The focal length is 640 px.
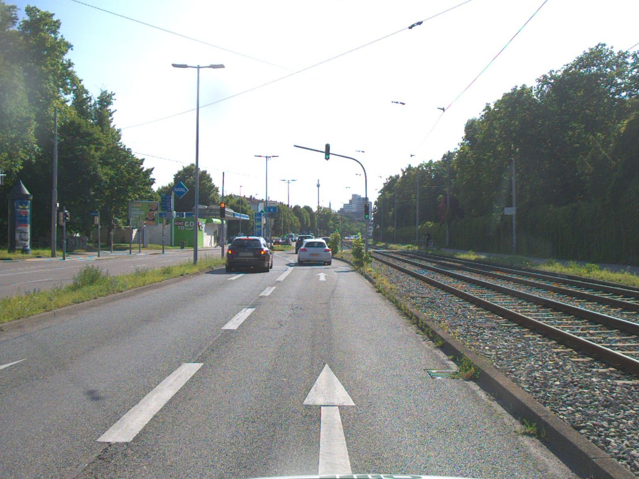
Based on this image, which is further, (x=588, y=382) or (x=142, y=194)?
(x=142, y=194)

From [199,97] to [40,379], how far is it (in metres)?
23.1

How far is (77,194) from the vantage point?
2770 inches

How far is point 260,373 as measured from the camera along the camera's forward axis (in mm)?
7645

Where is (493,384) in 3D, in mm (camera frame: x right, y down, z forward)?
(1838, 1457, 6761)

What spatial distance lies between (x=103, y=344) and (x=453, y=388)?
5.17 metres

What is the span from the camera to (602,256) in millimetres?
32585

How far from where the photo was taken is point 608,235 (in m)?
32.1

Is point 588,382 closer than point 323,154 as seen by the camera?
Yes

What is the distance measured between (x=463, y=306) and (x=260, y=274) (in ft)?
47.4

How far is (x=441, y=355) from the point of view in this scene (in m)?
8.91

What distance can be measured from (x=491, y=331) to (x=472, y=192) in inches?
2265

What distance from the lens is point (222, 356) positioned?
28.8 feet

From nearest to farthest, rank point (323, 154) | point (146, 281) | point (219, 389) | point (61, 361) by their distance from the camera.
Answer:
point (219, 389) → point (61, 361) → point (146, 281) → point (323, 154)

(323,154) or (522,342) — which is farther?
(323,154)

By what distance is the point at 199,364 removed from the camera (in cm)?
818

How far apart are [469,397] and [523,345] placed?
10.4 ft

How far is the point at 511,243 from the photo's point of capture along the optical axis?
4852cm

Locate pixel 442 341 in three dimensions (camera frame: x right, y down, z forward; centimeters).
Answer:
(183, 145, 951)

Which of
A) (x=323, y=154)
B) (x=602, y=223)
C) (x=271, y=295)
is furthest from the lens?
(x=323, y=154)

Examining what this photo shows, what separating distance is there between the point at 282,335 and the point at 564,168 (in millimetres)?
37458

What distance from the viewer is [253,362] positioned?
8.32m

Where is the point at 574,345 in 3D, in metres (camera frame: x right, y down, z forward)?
(3.66, 1.45, 9.19)
